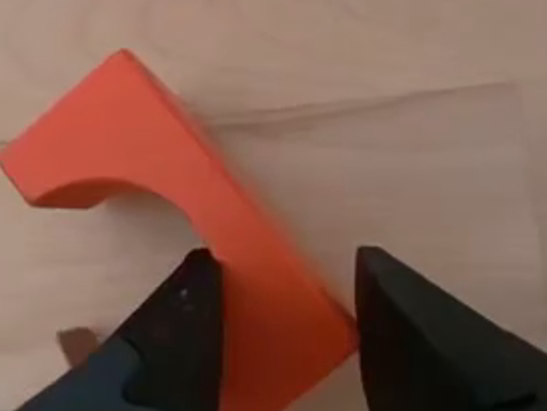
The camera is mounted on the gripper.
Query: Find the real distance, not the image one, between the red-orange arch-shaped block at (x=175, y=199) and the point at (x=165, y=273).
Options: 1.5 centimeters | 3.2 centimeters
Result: 3.2 centimeters
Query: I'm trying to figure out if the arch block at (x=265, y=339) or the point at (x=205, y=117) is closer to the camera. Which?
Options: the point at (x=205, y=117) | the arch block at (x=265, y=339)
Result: the arch block at (x=265, y=339)
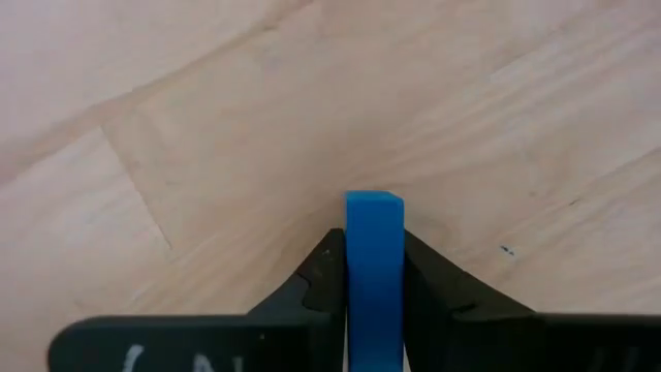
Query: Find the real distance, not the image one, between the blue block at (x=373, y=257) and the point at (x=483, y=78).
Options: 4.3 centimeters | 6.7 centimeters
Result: 6.7 centimeters
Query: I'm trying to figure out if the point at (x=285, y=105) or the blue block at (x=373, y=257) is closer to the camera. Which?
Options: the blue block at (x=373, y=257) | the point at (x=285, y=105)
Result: the blue block at (x=373, y=257)
